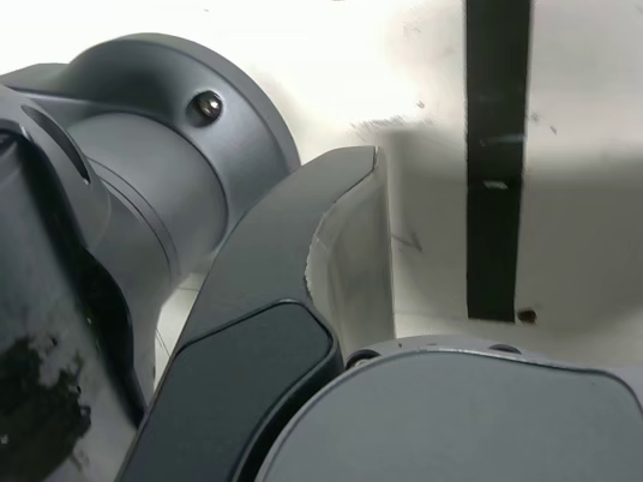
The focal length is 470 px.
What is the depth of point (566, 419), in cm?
5.2
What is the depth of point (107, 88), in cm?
16.0
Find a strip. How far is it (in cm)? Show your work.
Pixel: (497, 121)
Edge pixels: (466, 123), (525, 126)
Span in the image = √((525 − 466)² + (126 − 123)²) = 59 px
Physical span ≈ 1.9 cm
Depth = focal length × physical span / span in the image = 470 × 1.9 / 59 = 15.1 cm
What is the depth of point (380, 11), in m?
0.148
